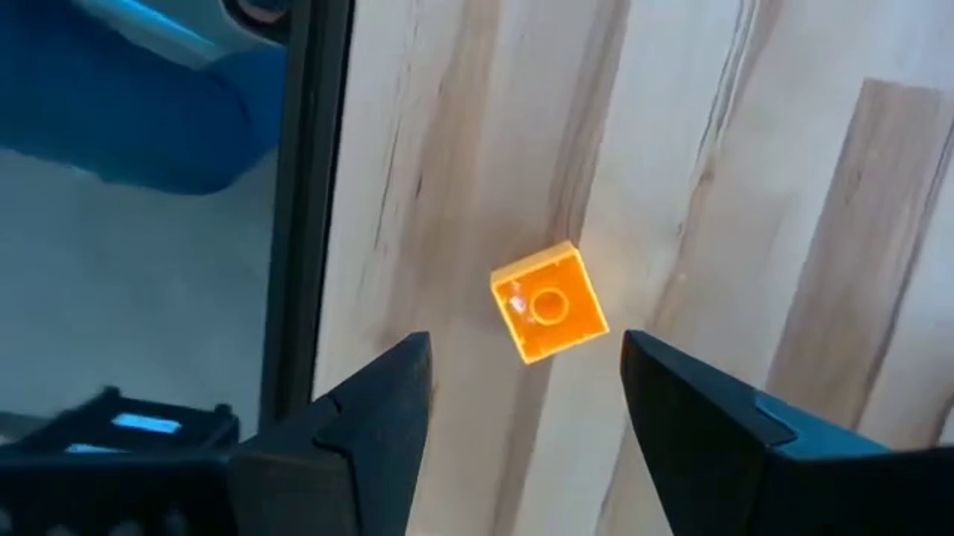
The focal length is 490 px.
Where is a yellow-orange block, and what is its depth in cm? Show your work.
Position in the image: (541, 288)
Edge pixels: (505, 320), (590, 285)
Apparent span = sqrt((590 - 505)**2 + (320 - 285)**2) = 92 px
Real span ~ 3.2 cm
Depth = focal length * real span / apparent span = 490 * 3.2 / 92 = 17.0 cm
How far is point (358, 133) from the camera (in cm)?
17.5
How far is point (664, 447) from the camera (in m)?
0.085
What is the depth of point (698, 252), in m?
0.183
